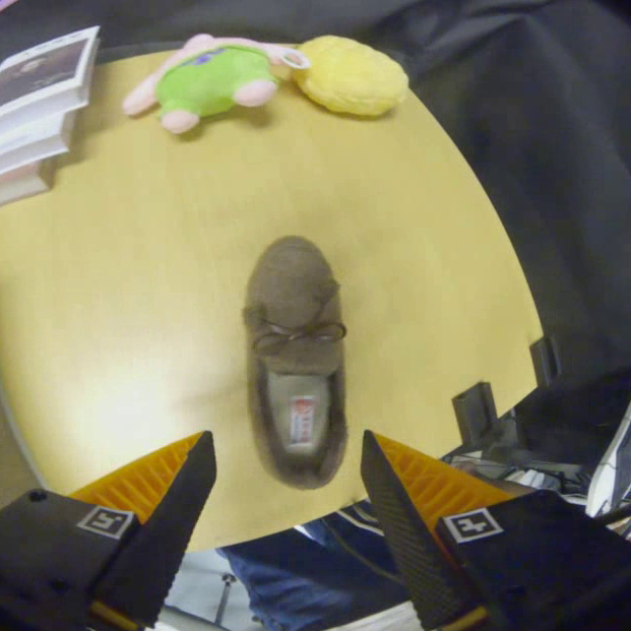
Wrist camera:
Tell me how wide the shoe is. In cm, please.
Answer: Approx. 7.1 centimetres.
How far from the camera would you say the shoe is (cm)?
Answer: Approx. 25.4 centimetres.
